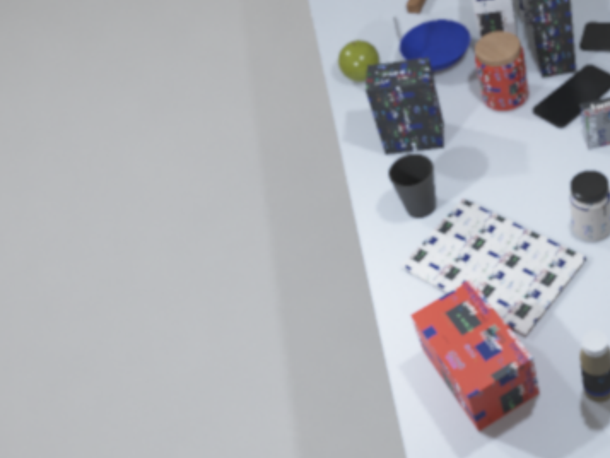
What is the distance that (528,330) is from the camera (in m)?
1.234

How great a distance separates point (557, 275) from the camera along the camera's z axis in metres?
1.268

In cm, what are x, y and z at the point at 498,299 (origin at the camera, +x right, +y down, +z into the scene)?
(27.2, 10.1, 127.3)

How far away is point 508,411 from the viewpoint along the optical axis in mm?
1163

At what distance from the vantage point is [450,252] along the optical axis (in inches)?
53.26

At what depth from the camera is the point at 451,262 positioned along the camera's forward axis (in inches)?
52.74

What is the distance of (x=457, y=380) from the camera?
112.2 cm

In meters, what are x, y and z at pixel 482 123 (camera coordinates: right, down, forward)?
(0.299, -0.177, 1.520)

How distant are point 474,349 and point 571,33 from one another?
626 millimetres

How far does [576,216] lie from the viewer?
50.10 inches

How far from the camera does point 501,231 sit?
134.9cm

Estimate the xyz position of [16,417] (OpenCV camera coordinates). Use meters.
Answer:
(-0.630, 0.421, 2.227)

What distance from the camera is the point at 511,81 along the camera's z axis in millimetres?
1468
